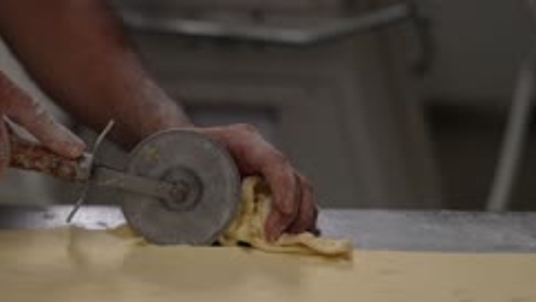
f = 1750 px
Q: Judging by the image, how wide do you think the wheel cutter is?
A: 0.09 m
Q: Quick one: is the folded dough piece under 0.02 m wide?
A: no
